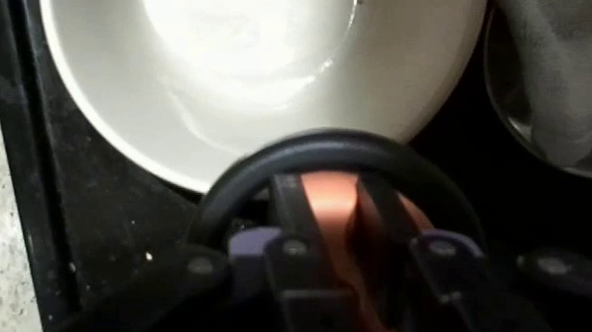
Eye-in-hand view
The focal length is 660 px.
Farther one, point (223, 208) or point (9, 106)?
point (9, 106)
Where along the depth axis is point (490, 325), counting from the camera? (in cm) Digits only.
10.2
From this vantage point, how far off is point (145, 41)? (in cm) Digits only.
29.4
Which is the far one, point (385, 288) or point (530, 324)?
point (385, 288)
